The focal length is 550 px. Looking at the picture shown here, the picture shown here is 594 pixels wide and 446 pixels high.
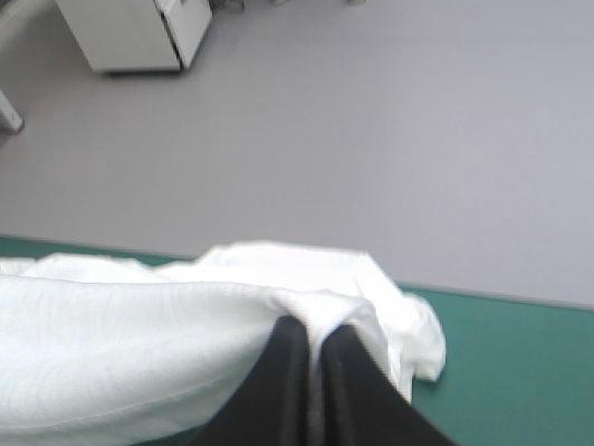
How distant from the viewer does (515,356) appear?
1.418ft

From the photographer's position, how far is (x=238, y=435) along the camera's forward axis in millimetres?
76

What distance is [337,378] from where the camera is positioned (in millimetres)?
92

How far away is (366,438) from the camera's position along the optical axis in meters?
0.074

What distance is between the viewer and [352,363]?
96 millimetres

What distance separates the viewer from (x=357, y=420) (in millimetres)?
79

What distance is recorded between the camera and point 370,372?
0.094 meters
